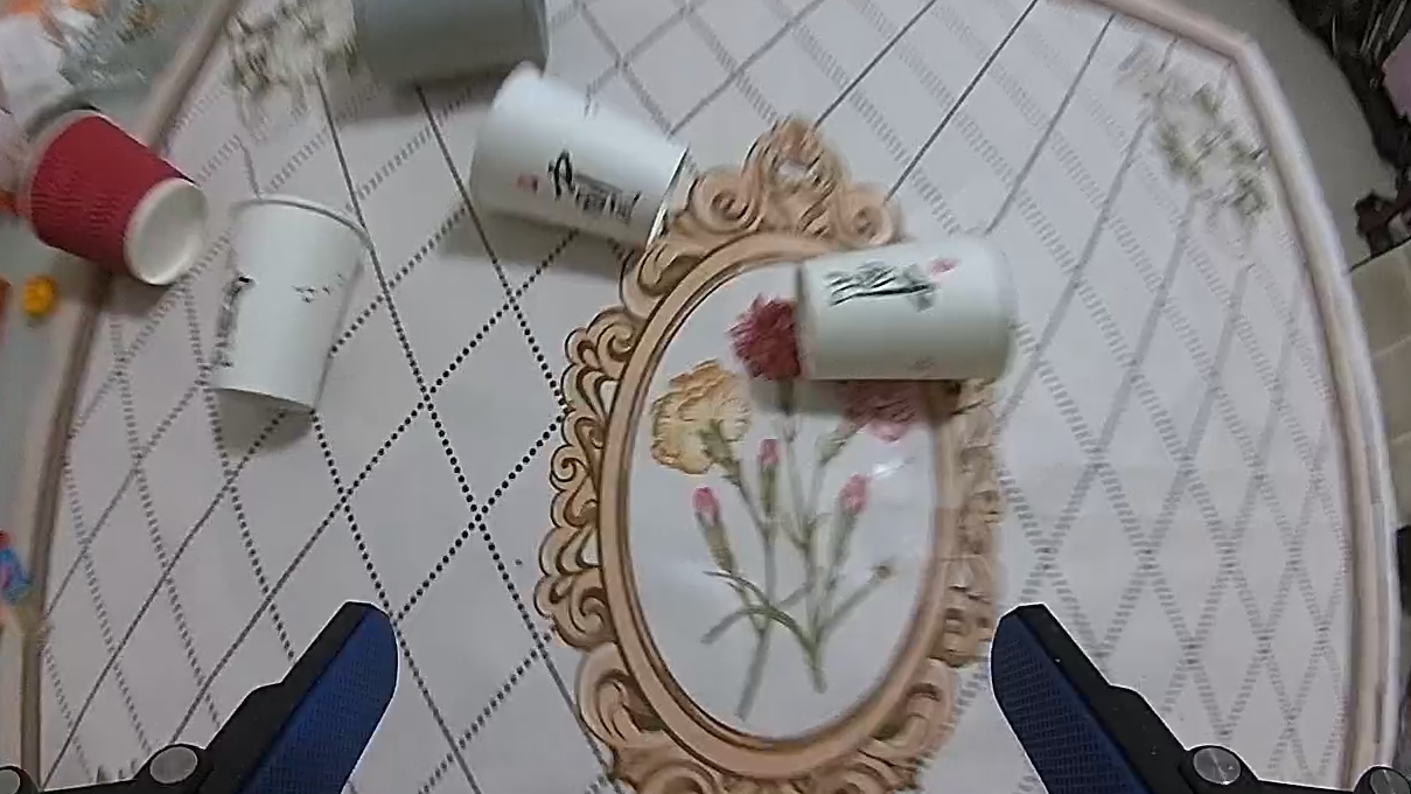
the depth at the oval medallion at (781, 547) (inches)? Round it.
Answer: Close to 12 inches.
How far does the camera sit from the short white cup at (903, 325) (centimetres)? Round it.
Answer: About 29 centimetres from the camera.
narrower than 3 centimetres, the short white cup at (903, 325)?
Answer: No.
